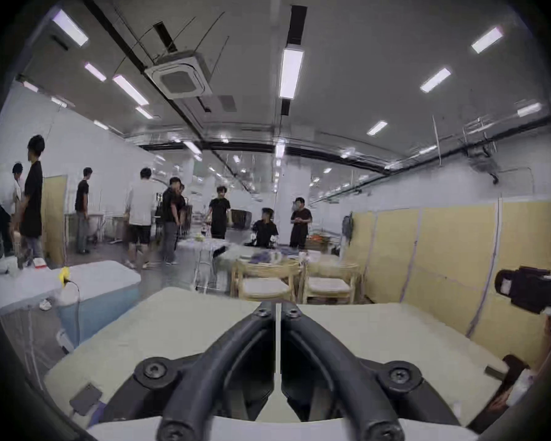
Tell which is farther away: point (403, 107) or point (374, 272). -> point (403, 107)
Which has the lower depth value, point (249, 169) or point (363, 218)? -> point (363, 218)
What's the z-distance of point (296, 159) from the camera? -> 699 cm
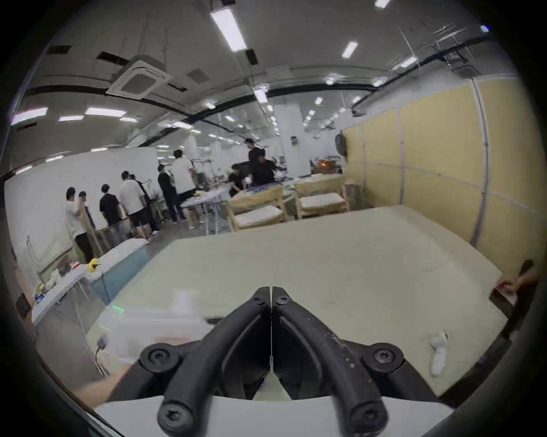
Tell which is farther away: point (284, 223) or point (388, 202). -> point (388, 202)
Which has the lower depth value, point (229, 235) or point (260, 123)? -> point (229, 235)
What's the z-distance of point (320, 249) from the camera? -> 77 cm
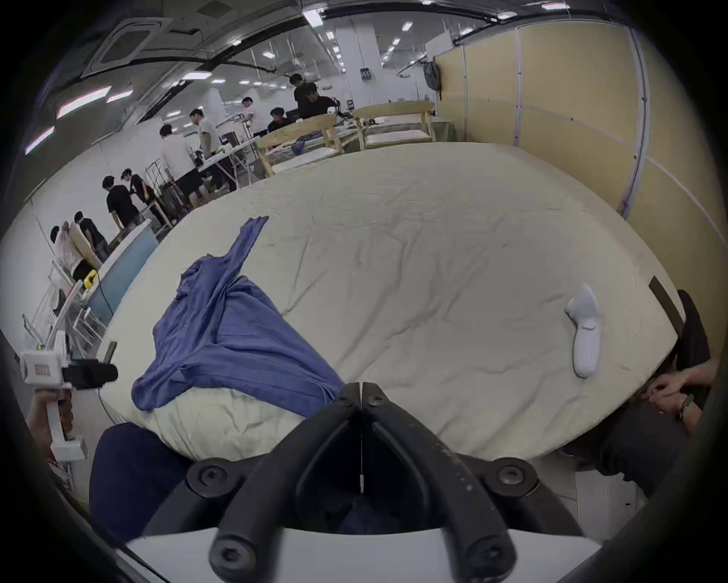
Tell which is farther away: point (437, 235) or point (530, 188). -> point (530, 188)
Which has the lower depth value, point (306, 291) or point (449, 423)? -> point (449, 423)
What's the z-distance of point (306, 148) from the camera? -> 165 cm
